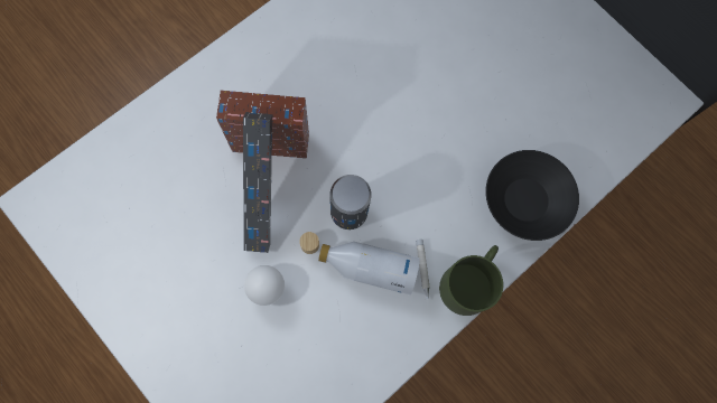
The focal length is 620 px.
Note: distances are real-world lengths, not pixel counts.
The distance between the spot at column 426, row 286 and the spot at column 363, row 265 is 12.3 cm.
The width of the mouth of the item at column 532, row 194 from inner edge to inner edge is 16.0 cm.
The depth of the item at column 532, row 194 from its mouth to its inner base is 3.5 cm.
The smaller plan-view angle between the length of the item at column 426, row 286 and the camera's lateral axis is 84 degrees.
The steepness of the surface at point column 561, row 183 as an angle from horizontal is 41 degrees.
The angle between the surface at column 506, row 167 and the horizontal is 42 degrees.
